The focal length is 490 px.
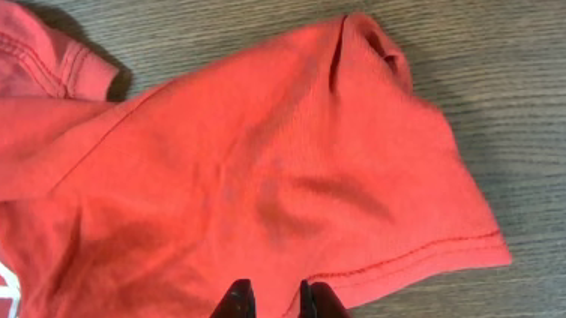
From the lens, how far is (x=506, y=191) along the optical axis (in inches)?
8.02

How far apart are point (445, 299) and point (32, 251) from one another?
0.178 metres

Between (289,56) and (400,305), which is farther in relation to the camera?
(400,305)

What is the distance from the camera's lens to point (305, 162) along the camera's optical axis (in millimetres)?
191

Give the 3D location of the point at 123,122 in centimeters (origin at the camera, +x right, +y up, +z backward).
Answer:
(-6.6, 1.6, -20.2)

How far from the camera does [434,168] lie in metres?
0.181

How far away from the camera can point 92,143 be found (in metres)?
0.205

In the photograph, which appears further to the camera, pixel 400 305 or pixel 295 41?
pixel 400 305

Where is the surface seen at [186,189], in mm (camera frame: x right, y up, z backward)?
(-40, -12, -204)

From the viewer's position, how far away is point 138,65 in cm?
21.6

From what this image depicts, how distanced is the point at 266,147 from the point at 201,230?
4.4 cm

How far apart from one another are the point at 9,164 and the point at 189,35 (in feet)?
0.317

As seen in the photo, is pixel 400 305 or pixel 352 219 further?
pixel 400 305

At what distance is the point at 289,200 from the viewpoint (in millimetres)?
192

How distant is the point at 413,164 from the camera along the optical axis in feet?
0.599

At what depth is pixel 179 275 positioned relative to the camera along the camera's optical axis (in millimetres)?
202

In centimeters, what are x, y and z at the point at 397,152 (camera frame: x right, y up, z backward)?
(4.3, 0.3, -18.3)

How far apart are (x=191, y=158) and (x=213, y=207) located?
2.2 centimetres

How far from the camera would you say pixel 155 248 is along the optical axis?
20.6 centimetres

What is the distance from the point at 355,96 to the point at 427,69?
40mm

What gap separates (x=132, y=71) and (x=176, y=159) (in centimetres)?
4.8
